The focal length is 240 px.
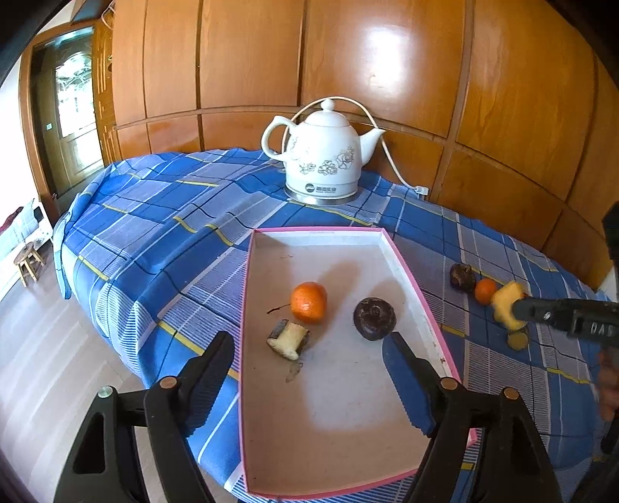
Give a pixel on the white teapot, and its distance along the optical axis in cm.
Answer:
[323,154], 37.5 cm

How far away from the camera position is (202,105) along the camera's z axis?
0.60 meters

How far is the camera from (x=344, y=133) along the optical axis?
0.37 meters

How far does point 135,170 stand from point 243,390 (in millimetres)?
776

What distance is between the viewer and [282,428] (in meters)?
0.16

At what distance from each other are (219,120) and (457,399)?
84.3cm

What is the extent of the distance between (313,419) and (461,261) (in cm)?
34.4

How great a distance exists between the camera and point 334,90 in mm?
454

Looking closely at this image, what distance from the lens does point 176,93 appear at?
23.21 inches

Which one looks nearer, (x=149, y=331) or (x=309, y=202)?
(x=149, y=331)

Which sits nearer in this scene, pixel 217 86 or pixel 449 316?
pixel 449 316

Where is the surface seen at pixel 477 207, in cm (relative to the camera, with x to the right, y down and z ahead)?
(43.2, -15.8, 47.5)

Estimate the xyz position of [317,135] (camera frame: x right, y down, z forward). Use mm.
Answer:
(17, -233, 366)

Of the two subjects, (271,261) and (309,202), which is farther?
(309,202)

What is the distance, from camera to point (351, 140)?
377 millimetres

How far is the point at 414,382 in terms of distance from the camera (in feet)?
0.25

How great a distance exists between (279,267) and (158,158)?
0.70 metres

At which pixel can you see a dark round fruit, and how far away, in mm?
[373, 318], 223 mm

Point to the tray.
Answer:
[410, 271]

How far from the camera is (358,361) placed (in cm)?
21.4
